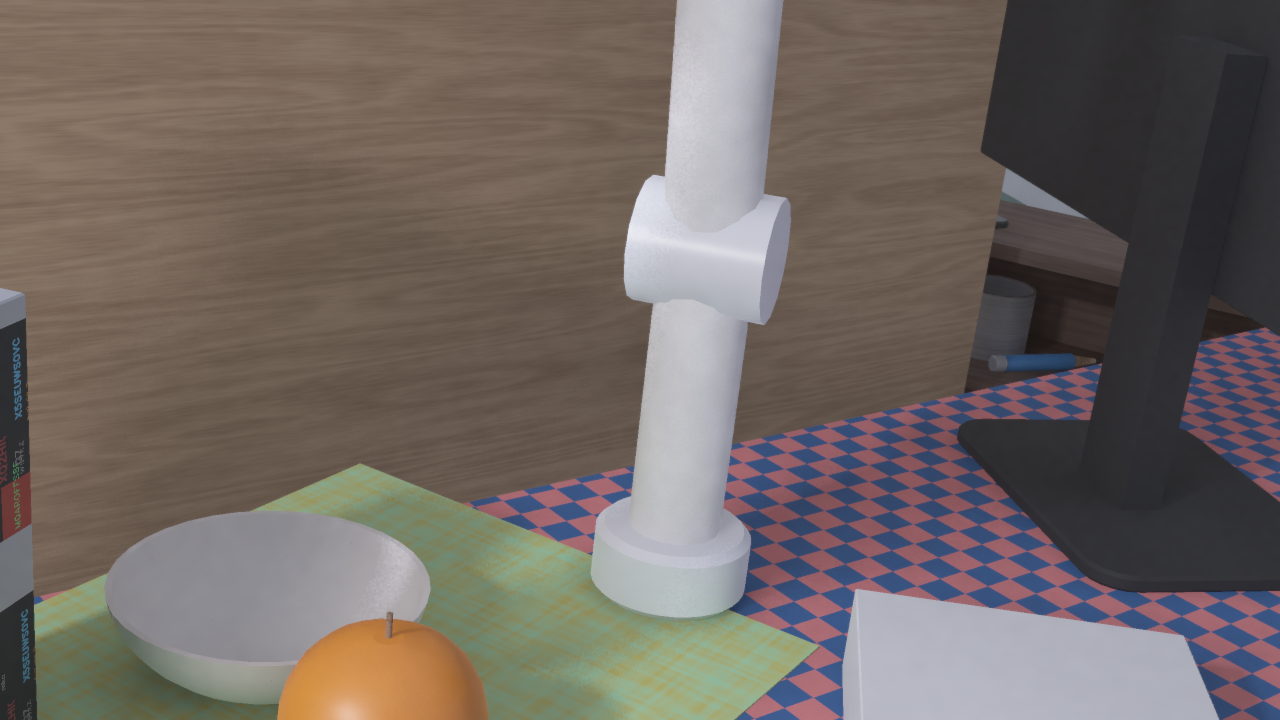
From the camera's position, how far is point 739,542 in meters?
0.809

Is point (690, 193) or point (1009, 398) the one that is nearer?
point (690, 193)

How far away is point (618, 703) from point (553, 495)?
213 mm

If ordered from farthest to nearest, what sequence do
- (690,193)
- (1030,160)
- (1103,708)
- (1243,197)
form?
(1030,160) → (1243,197) → (690,193) → (1103,708)

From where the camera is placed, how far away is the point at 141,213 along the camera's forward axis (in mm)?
1083

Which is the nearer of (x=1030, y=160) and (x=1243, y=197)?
(x=1243, y=197)

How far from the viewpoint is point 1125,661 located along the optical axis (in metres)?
0.722

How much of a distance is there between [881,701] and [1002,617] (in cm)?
10.6

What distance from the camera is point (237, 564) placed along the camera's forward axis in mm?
766

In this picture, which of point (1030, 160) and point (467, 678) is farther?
point (1030, 160)

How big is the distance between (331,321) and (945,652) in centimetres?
62.8

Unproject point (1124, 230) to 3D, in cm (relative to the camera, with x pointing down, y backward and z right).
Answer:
(-8.1, -101.4, 30.2)

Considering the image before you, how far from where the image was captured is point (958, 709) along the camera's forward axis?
26.36 inches

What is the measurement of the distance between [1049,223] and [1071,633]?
1166mm

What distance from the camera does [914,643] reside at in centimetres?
71.7

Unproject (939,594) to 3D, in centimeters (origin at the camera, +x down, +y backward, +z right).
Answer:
(12.3, -85.7, 15.8)

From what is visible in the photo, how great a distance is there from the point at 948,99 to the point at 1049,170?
0.440m

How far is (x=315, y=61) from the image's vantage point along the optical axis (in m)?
1.123

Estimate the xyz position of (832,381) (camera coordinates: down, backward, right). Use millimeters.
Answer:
(21, -1571, 186)

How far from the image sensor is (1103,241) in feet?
5.875

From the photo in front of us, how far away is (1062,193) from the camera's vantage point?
3.584 ft

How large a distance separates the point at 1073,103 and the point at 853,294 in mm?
486

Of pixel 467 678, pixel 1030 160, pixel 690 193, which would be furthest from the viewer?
pixel 1030 160
